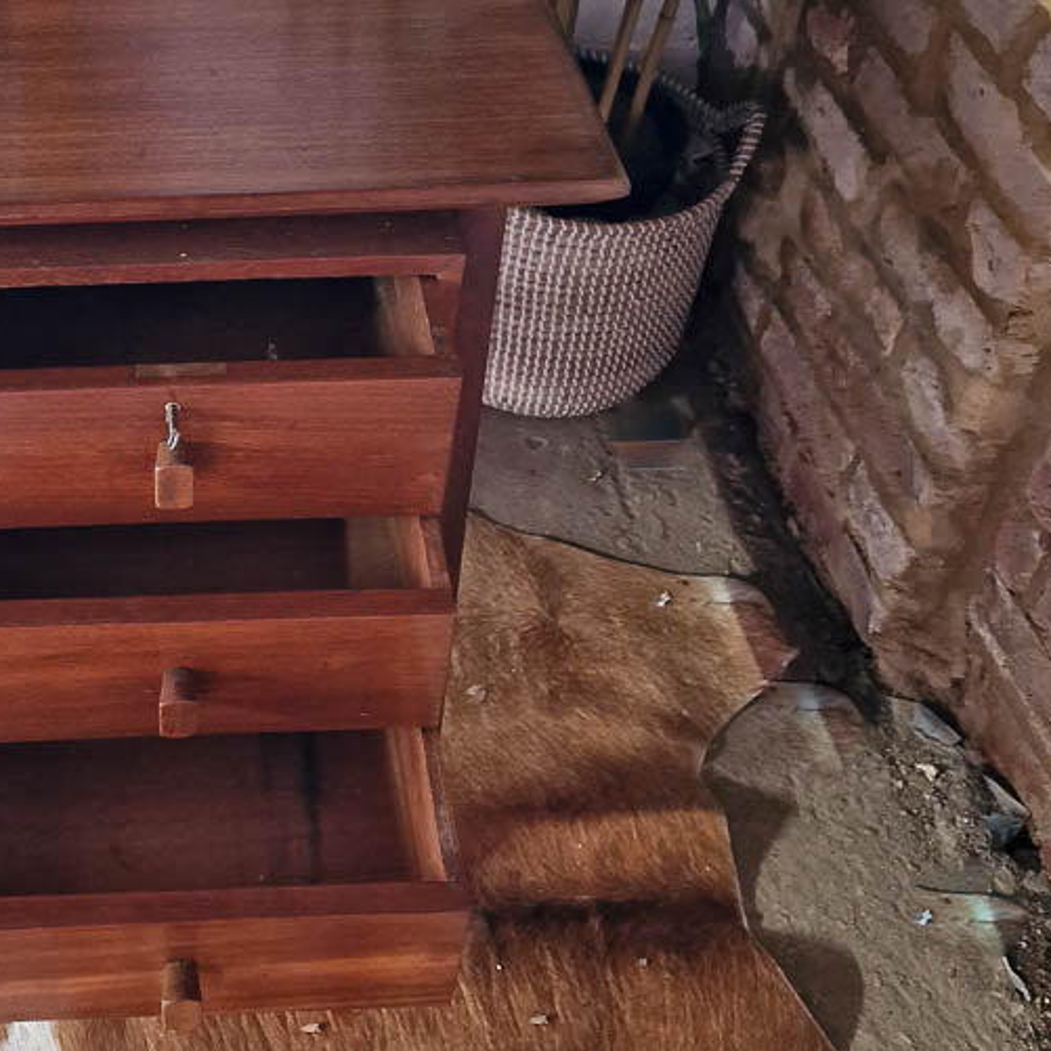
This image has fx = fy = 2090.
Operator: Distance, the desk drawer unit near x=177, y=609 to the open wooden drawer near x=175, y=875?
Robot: roughly 0.22 metres
